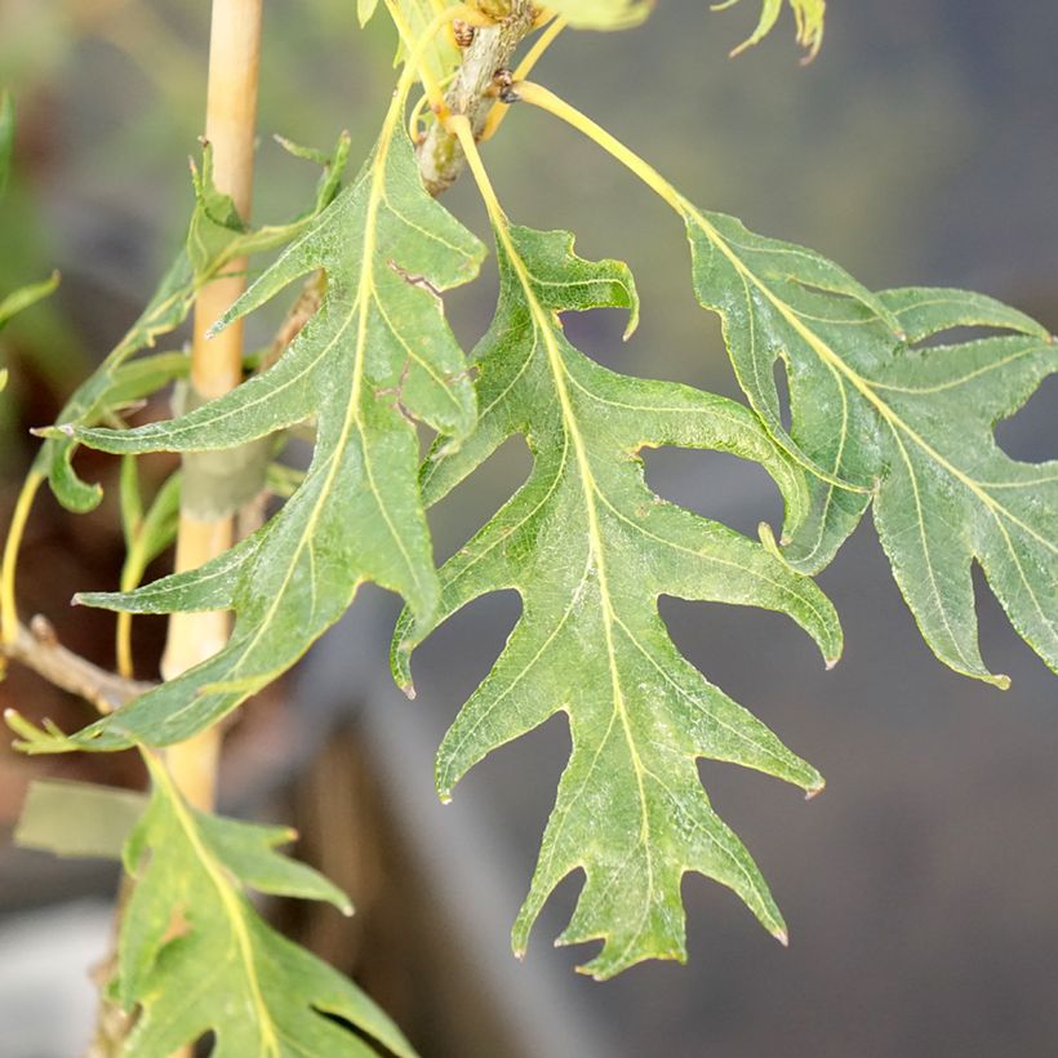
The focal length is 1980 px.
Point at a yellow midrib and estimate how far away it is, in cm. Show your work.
Location: (592, 524)
Edge pixels: (499, 214), (649, 901)
Size in the image = √((649 − 499)² + (901 − 214)²) = 703 px
True size ≈ 11.2 cm
Distance from the camera = focal length × true size / size in the image = 1980 × 11.2 / 703 = 31.5 cm
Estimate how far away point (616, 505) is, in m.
0.314
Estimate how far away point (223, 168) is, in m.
0.328
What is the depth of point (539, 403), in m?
0.318
